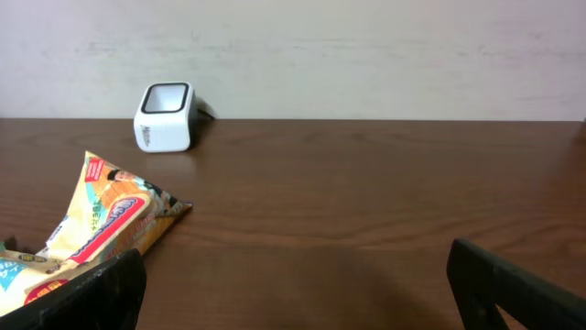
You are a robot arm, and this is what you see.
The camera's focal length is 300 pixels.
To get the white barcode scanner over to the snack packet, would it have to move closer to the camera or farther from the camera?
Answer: closer
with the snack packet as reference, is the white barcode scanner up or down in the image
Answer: up
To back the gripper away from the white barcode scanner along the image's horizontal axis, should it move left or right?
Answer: right
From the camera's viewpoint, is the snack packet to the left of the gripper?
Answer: yes
